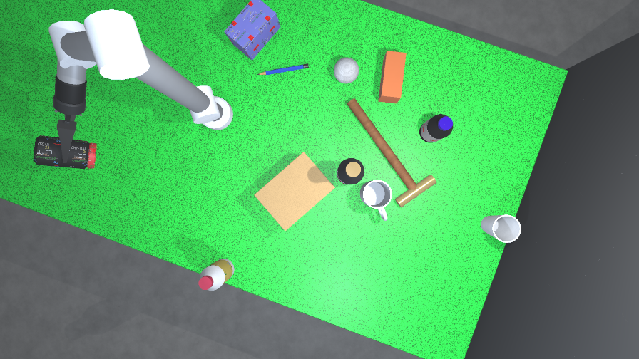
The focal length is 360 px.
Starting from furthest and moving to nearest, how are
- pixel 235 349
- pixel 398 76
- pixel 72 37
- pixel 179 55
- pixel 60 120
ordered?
1. pixel 235 349
2. pixel 179 55
3. pixel 398 76
4. pixel 60 120
5. pixel 72 37

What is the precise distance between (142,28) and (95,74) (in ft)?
0.59

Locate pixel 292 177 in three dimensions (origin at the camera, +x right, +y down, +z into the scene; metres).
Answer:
(-0.066, -0.006, 0.877)

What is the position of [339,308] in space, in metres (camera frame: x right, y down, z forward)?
(0.051, 0.337, 0.948)

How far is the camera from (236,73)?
3.182 ft

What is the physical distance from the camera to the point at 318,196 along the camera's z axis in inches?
34.40

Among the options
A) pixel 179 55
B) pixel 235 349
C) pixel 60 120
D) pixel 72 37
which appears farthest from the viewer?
pixel 235 349

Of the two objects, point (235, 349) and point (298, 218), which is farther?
point (235, 349)

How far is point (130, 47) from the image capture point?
0.48 metres

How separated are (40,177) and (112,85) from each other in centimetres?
31.7

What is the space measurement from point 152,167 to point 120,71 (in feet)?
1.69

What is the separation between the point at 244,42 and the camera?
889mm

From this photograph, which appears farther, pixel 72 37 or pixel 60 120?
pixel 60 120

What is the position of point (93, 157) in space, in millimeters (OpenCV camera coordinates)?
(-533, -51, 858)

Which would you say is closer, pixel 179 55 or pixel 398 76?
pixel 398 76

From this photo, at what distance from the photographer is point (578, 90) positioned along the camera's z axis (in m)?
0.87

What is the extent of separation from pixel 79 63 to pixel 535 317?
1028 millimetres

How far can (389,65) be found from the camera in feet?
2.92

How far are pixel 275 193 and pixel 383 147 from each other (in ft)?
0.97

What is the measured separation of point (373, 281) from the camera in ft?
3.10

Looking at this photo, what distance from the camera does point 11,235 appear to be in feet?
5.38

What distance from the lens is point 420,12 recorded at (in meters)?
1.59

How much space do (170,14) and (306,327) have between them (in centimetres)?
128.7
